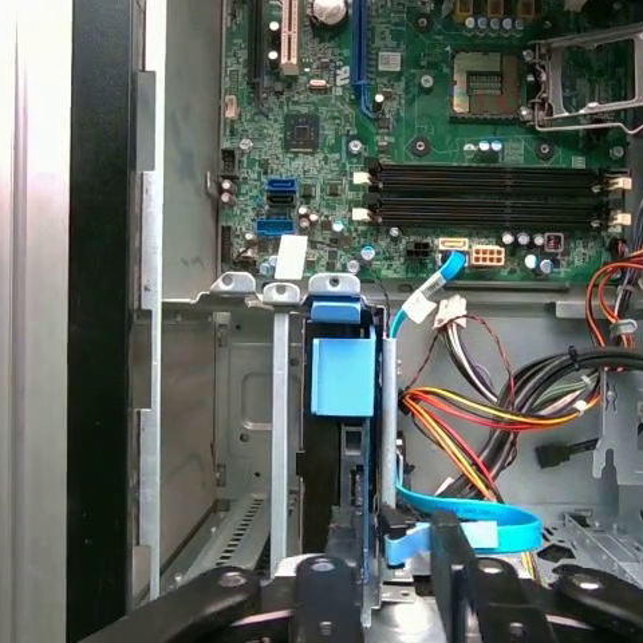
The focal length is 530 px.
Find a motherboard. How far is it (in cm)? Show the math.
Pixel: (382, 139)
Opposite edges: (222, 133), (624, 144)
Size in the image = sqrt((624 - 222)^2 + (144 - 133)^2) = 402 px
Real size: about 24.0 cm
Distance = focal length * real size / size in the image = 530 * 24.0 / 402 = 31.6 cm
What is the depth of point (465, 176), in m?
0.31
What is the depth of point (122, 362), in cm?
16.2
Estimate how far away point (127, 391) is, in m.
0.16
